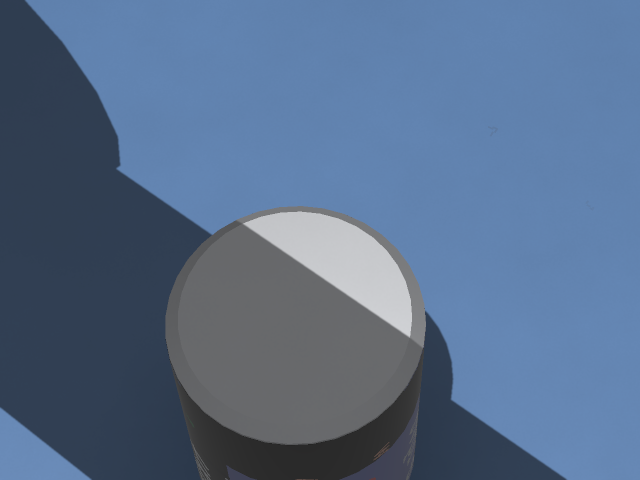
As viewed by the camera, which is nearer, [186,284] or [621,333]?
[186,284]

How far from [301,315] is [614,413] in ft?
0.499

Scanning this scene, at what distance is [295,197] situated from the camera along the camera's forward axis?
60.3 cm

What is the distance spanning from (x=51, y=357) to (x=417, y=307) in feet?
0.551

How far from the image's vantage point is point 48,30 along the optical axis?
2.098 ft

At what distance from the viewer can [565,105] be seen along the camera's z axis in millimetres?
619

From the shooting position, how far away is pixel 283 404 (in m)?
0.447

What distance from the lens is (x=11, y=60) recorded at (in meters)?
0.633

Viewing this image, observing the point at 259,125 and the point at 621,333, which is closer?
the point at 621,333

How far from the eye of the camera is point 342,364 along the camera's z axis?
1.485 feet

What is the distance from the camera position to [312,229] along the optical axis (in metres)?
0.472

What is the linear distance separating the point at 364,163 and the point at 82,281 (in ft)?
0.370

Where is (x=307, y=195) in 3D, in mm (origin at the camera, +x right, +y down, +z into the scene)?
(-5, -16, 603)

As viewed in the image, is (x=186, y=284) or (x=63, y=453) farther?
(x=63, y=453)

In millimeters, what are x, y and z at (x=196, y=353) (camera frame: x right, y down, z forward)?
(-34, 32, 455)

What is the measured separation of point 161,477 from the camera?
55.4 centimetres

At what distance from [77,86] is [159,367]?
0.403 feet
